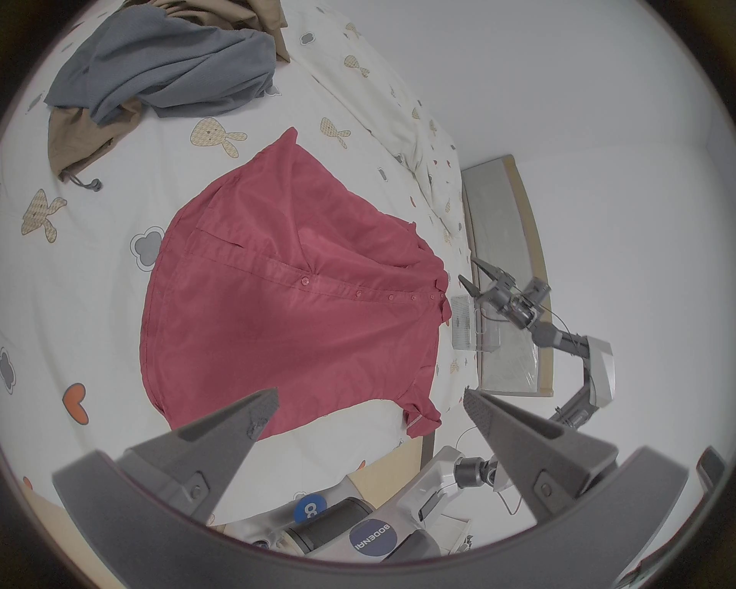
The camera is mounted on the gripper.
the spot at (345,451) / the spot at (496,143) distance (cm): 165.0
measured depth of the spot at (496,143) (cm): 93.8
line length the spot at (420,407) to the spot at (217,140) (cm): 61.1
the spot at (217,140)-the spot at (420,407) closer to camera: spot at (217,140)
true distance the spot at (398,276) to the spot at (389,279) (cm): 2.3
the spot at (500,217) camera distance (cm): 101.7
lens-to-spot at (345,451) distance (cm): 30.1
